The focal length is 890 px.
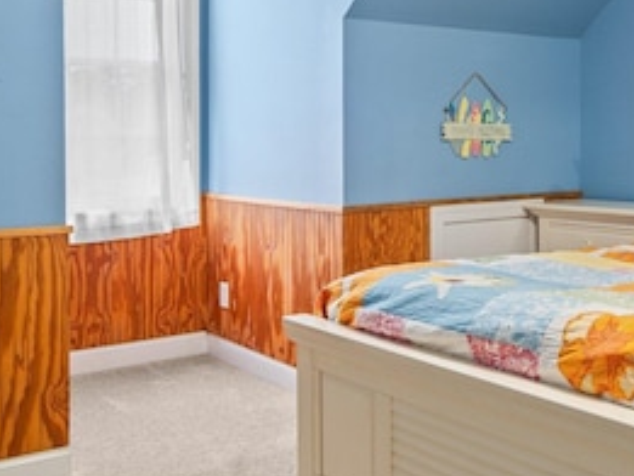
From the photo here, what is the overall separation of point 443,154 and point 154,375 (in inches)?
64.6

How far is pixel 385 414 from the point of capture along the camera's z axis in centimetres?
219

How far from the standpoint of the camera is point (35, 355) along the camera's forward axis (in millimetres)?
2875

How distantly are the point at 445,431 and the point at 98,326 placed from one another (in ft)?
8.67

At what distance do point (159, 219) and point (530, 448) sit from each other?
2817 mm

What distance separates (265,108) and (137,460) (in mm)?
1639

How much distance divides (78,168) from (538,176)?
2.08 m

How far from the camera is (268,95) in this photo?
13.2 ft

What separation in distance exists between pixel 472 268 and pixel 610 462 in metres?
0.93

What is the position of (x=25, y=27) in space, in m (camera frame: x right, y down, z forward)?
(-0.87, -0.64, 2.78)

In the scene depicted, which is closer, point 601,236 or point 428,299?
point 428,299

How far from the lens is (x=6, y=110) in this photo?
2.78 m

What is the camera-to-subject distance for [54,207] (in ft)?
9.45

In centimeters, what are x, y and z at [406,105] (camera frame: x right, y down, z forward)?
(38, -56, 371)

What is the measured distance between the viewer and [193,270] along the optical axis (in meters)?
4.53

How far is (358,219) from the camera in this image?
3.61 m

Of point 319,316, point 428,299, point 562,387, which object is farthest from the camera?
point 319,316

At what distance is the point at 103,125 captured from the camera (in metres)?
4.13

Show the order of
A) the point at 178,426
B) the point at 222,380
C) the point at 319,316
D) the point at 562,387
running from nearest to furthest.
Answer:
the point at 562,387, the point at 319,316, the point at 178,426, the point at 222,380

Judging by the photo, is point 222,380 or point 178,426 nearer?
point 178,426

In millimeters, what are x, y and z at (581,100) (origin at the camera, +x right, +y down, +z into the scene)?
(1303, -673, 4229)

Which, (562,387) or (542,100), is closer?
(562,387)

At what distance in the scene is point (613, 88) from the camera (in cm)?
405
